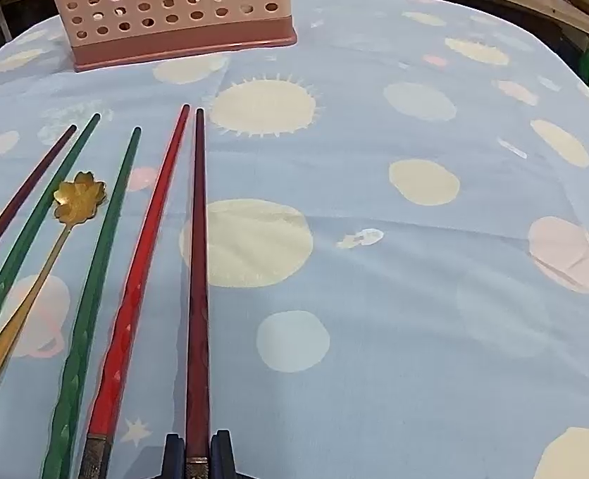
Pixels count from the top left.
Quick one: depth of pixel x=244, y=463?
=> 11.6 centimetres
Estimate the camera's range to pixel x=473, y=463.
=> 11.8 centimetres
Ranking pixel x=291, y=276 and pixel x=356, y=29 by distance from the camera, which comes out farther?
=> Pixel x=356, y=29
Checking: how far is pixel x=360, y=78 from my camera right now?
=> 28.5 centimetres
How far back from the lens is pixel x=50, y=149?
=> 23.6 centimetres
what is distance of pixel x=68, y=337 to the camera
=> 14.5 centimetres
